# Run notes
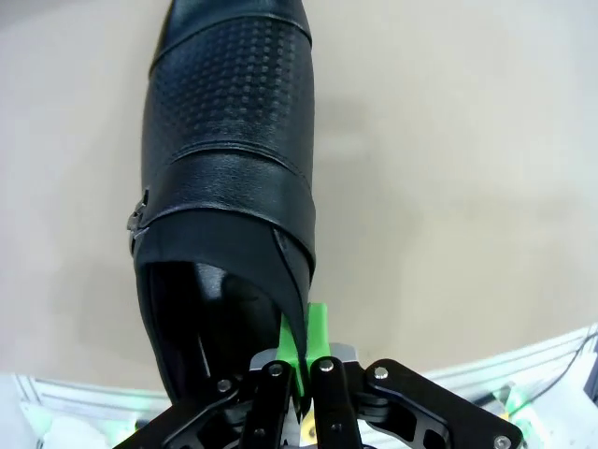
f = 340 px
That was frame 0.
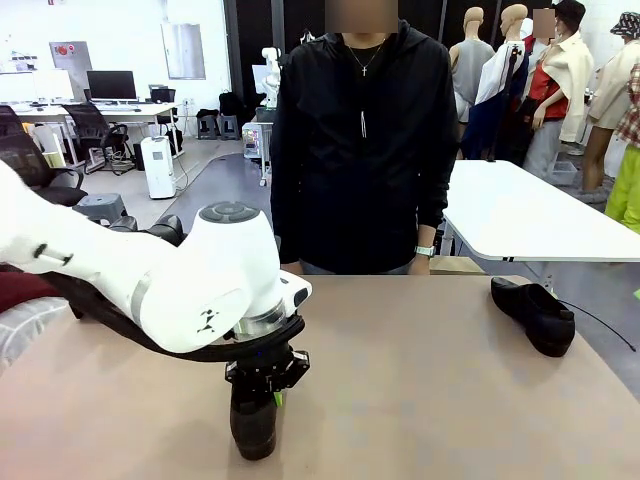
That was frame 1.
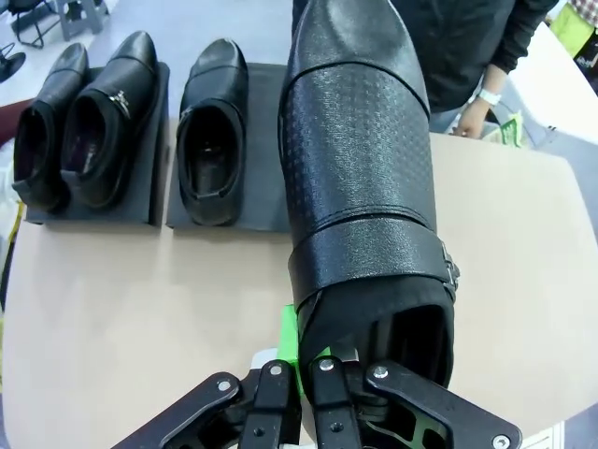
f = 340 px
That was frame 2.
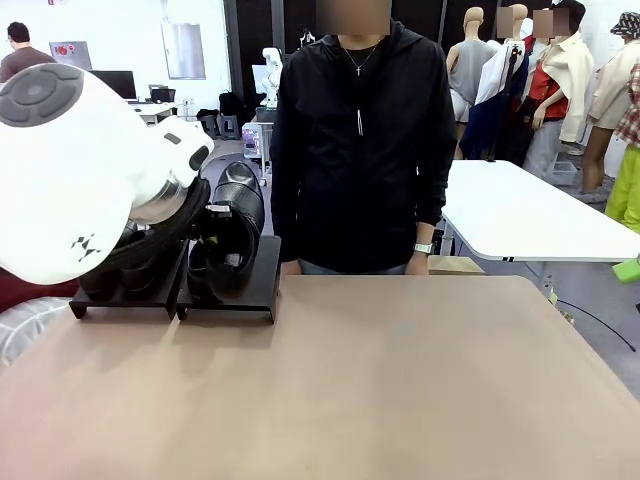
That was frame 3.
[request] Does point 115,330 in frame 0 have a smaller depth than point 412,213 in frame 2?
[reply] Nope
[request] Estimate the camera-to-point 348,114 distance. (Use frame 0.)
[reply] 19.2 centimeters
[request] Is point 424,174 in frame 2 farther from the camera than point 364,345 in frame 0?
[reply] Nope
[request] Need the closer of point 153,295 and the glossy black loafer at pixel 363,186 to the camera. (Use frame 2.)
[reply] The glossy black loafer at pixel 363,186
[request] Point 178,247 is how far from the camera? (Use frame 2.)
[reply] 46.8 centimeters
